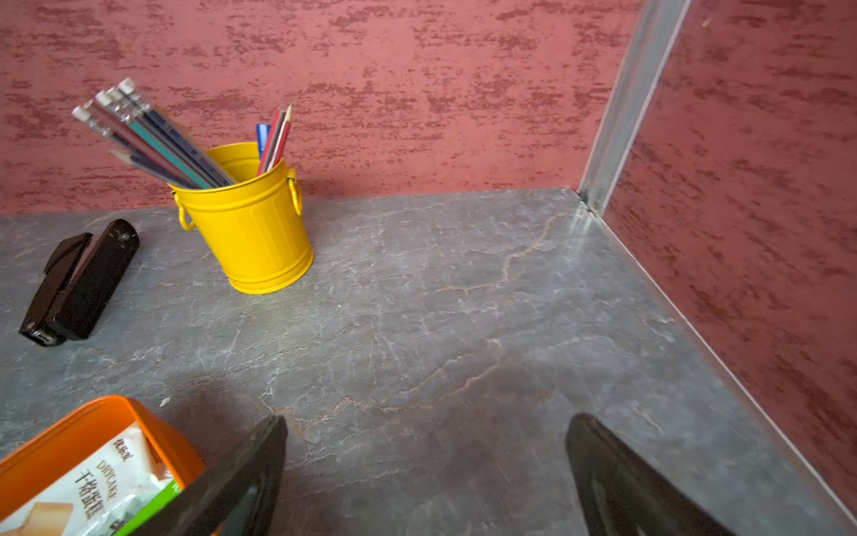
How far to the side of the end effector does the black stapler lie?
13.3 inches left
Under 5 inches from my fingertips to the yellow pen bucket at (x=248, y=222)? Yes or no?
No
